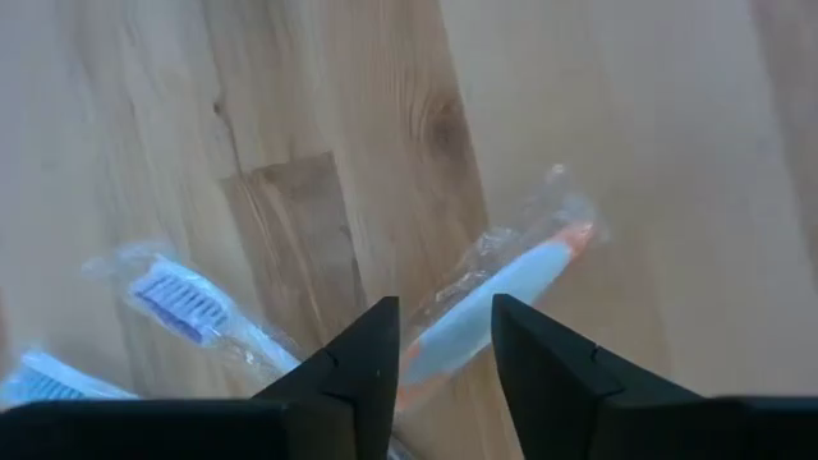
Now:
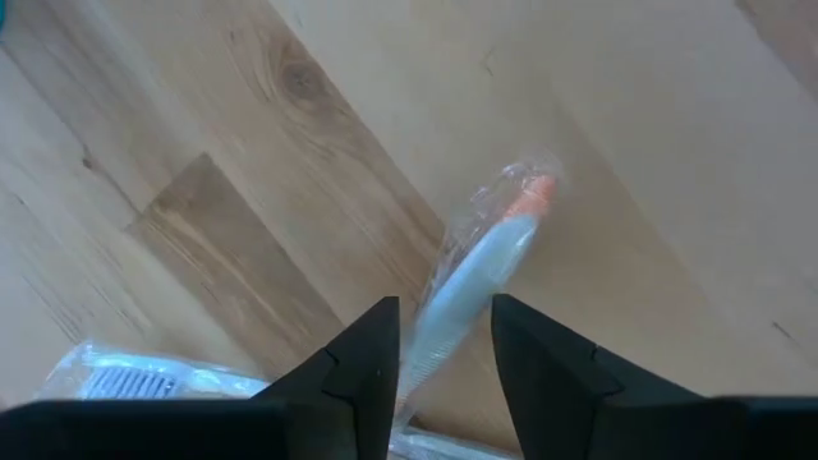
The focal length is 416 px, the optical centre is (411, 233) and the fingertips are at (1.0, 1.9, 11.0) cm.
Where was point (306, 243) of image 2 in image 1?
[380, 270]
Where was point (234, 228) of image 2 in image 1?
[322, 225]
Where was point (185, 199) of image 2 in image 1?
[291, 183]
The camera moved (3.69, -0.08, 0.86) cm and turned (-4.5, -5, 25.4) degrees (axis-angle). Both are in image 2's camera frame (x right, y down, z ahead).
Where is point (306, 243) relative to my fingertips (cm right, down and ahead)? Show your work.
Same point in image 1: (380, 270)
Lens distortion: small
With the camera's turn undone = (380, 270) rotated by (4.5, 5, -25.4) degrees = (427, 240)
Disparity in x = 427 − 306 = 121 px
Pixels from centre = 427 − 411 = 16 px
Depth = (focal length × move right − pixels from centre × move ahead) / disparity = (416 × 3.69 − 16 × 0.86) / 121 = (1535.04 − 13.76) / 121 = 1521.28 / 121 = 12.6 cm
Right of the camera = (x − centre x) × depth / focal length = (306 − 411) × 12.6 / 416 = -3.2 cm
Down from the camera = (y − centre y) × depth / focal length = (243 − 233) × 12.6 / 416 = 0.3 cm
Offset = (right, down, depth) − fingertips = (-3.2, 0.3, 12.6) − (1.0, 1.9, 11.0) = (-4.2, -1.6, 1.6) cm
Between the fingers? no
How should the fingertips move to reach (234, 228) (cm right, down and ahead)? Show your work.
Same point in image 1: (322, 225)
Lens distortion: small
With the camera's turn undone = (322, 225) rotated by (4.5, 5, -25.4) degrees = (356, 224)
Disparity in x = 356 − 234 = 122 px
Pixels from centre = 356 − 411 = -55 px
Depth = (focal length × move right − pixels from centre × move ahead) / disparity = (416 × 3.69 − (-55) × 0.86) / 122 = (1535.04 − (-47.3)) / 122 = 1582.34 / 122 = 13.0 cm
Right of the camera = (x − centre x) × depth / focal length = (234 − 411) × 13.0 / 416 = -5.5 cm
Down from the camera = (y − centre y) × depth / focal length = (228 − 233) × 13.0 / 416 = -0.2 cm
Offset = (right, down, depth) − fingertips = (-5.5, -0.2, 13.0) − (1.0, 1.9, 11.0) = (-6.5, -2.1, 2.0) cm
Between the fingers? no
